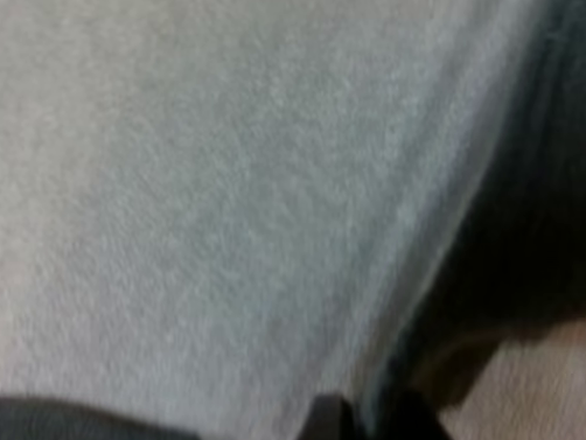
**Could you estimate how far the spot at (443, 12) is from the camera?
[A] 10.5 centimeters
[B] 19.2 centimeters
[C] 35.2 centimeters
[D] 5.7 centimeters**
C

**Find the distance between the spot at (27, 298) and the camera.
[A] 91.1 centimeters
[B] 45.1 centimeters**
B

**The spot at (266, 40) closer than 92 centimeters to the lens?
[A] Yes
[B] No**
A

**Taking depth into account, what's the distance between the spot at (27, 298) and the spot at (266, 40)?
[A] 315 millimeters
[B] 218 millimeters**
B

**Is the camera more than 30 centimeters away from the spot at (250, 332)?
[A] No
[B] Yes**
B

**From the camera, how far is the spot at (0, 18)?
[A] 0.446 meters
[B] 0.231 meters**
A

